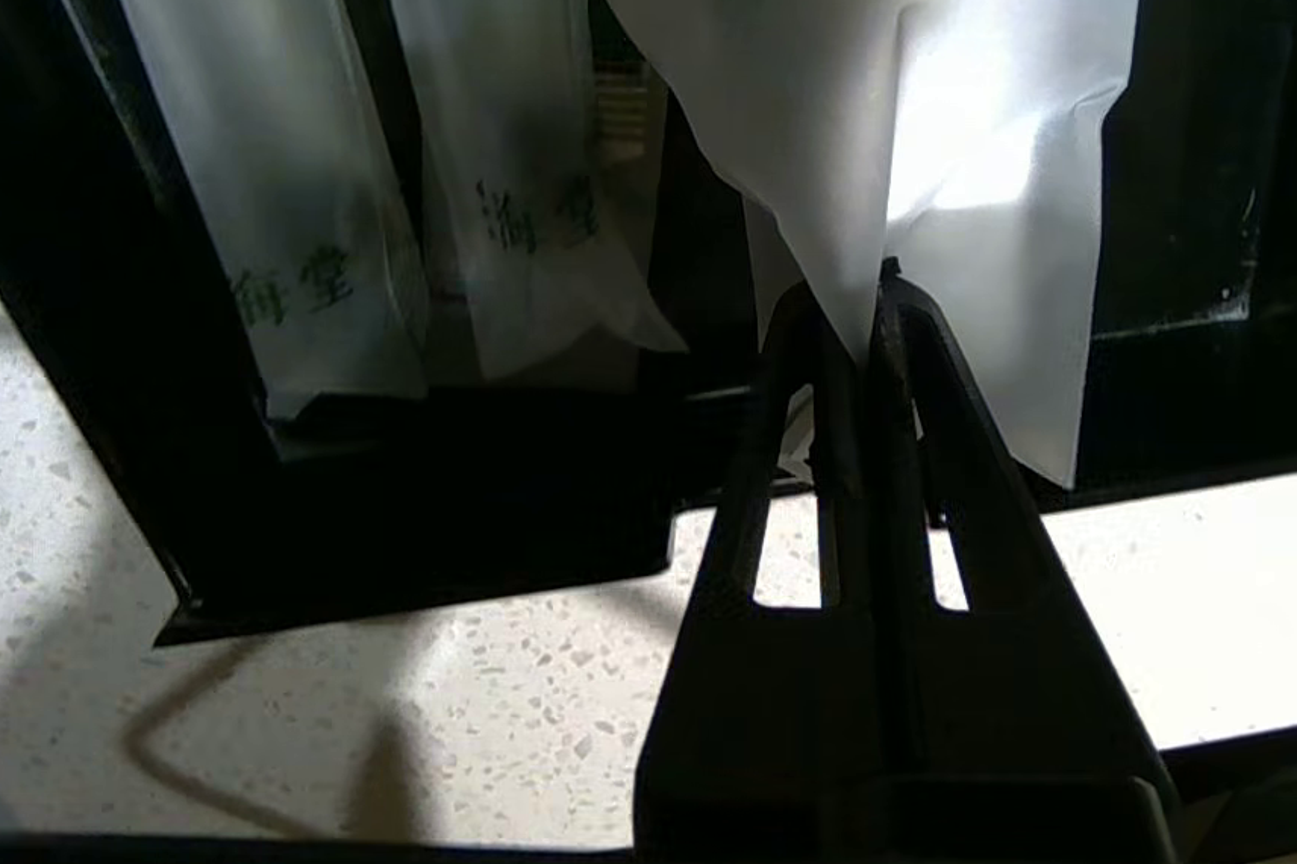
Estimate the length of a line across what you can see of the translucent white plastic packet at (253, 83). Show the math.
Physical size: about 2.8 cm
Opposite edges: (166, 119), (353, 44)
Size in the image = sqrt((353 - 166)^2 + (119 - 44)^2) = 201 px
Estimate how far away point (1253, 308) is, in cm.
19.1
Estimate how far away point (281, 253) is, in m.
0.151
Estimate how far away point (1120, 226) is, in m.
0.184
